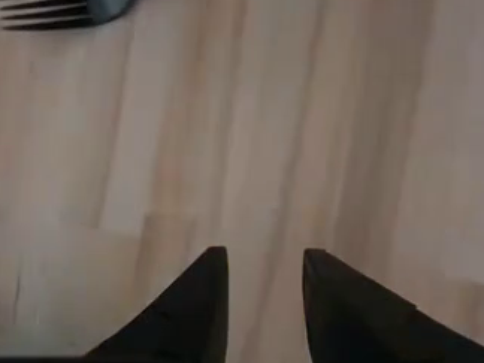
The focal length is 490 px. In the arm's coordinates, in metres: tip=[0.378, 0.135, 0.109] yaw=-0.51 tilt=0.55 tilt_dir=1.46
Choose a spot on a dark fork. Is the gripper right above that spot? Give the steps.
Dark fork: at (78, 5)
Spot straight below the gripper: (315, 271)
Gap right in the image ~ -0.118 m
Gap up in the image ~ 0.138 m
Image right, in the arm's axes = (cos(yaw), sin(yaw)) = (cos(-0.51), sin(-0.51)) = (0.873, -0.488)
Image up, in the arm's axes = (-sin(yaw), cos(yaw)) = (0.488, 0.873)
Move = gap right * image right + gap up * image up = -0.118 * (0.873, -0.488) + 0.138 * (0.488, 0.873) = (-0.036, 0.178) m
Target = tip + move = (0.378, 0.135) + (-0.036, 0.178) = (0.342, 0.313) m
Length of the move = sqrt((-0.036)**2 + 0.178**2) = 0.182 m
Lined up (within 0.02 m)? 0.182 >= 0.02, so no
